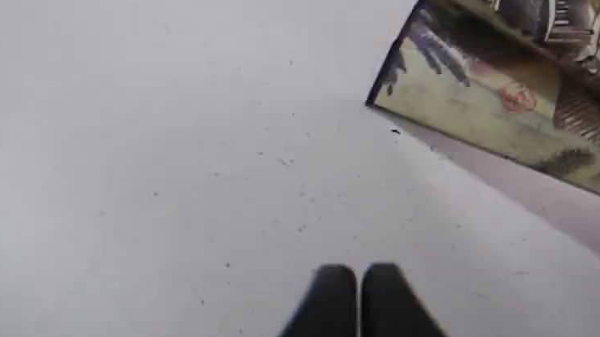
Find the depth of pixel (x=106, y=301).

Maybe 23.7 cm.

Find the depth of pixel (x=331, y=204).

Maybe 29.4 cm.

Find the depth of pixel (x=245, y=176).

Maybe 28.4 cm.

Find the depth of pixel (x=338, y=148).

Maybe 31.2 cm.

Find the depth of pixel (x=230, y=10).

Maybe 32.8 cm.

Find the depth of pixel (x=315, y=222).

Maybe 28.5 cm.

